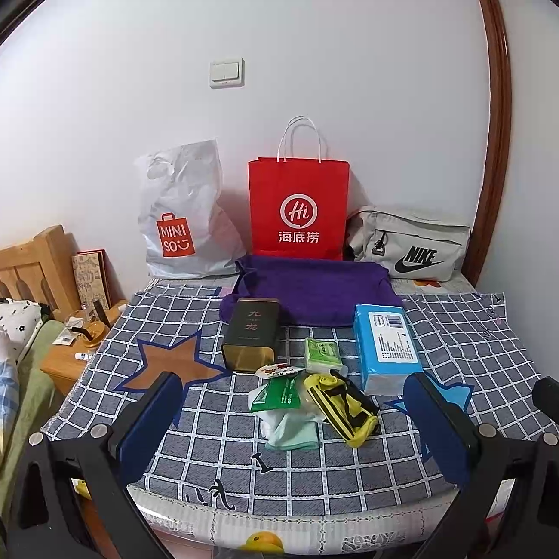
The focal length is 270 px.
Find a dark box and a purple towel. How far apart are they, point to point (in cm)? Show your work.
Dark box: at (251, 334), depth ≈ 38.7 cm
Purple towel: at (315, 292), depth ≈ 58.9 cm
Gap across the image ≈ 13.1 cm
Depth gap = 58.9 - 38.7 = 20.2 cm
Distance = sqrt(gap across the image^2 + depth gap^2) = sqrt(13.1^2 + 20.2^2) = 24.1 cm
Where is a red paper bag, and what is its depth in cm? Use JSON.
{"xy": [299, 198], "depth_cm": 57.3}
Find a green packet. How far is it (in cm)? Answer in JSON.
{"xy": [280, 393], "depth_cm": 29.7}
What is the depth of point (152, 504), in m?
0.210
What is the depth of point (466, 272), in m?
0.798
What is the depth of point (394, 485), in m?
0.250
